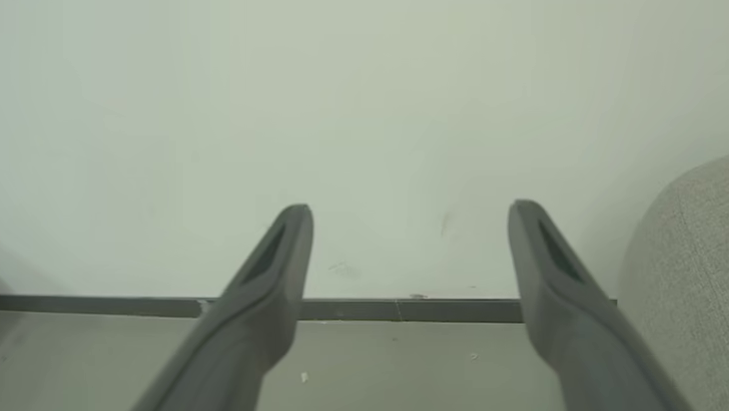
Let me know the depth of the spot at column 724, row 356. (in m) About 0.266 metres.
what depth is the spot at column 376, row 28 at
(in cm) I'd say 51.9 centimetres.
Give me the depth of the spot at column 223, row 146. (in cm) The depth is 67.8 centimetres.
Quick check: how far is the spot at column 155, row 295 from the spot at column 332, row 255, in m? That's roughly 0.399 metres.
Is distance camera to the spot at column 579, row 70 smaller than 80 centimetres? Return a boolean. True
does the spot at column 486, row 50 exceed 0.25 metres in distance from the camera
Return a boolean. True
